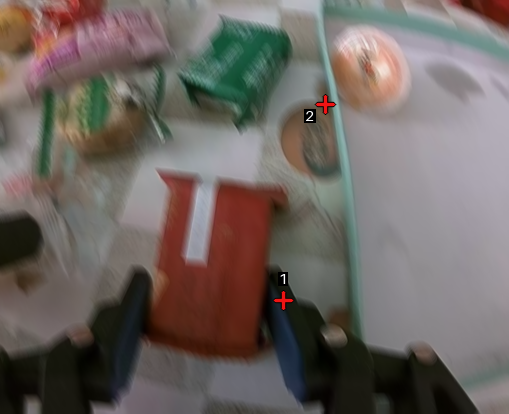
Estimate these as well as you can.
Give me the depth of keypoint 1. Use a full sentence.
The estimated depth of keypoint 1 from the camera is 10cm.
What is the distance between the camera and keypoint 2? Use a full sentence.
Looking through the camera, keypoint 2 is about 18cm away.
